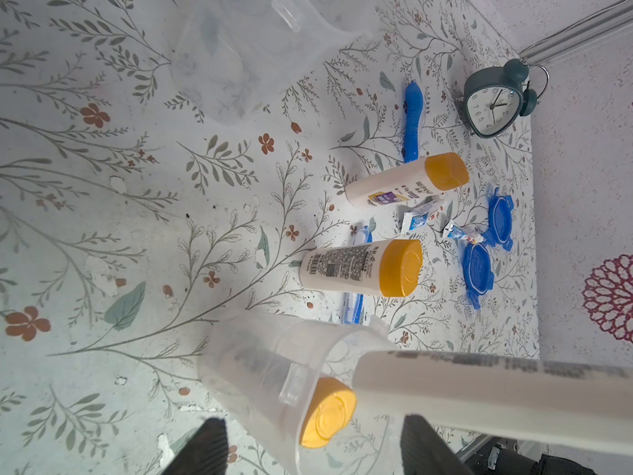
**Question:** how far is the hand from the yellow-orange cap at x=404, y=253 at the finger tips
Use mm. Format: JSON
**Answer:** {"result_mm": 138}

